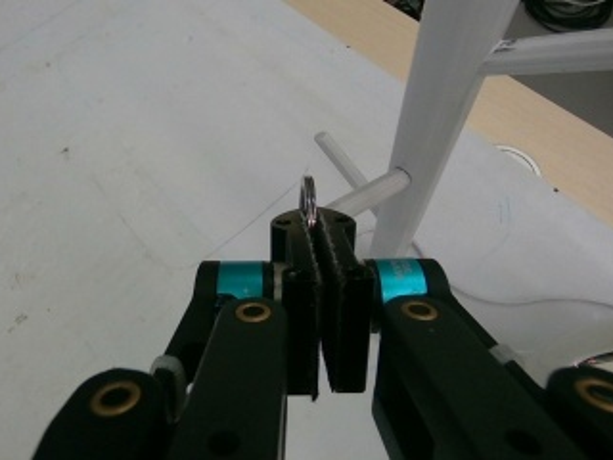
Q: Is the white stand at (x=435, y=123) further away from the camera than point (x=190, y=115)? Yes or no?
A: no
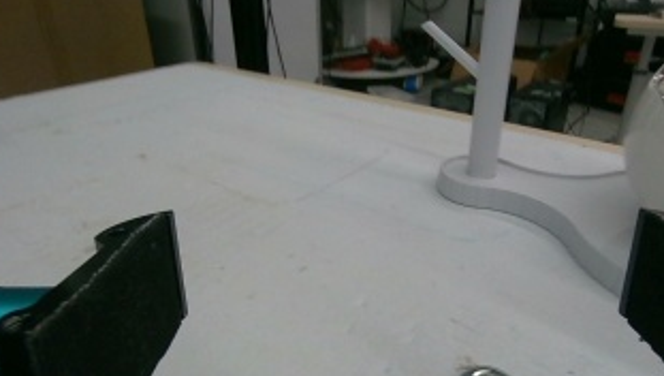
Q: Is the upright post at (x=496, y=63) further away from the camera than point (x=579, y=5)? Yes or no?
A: no
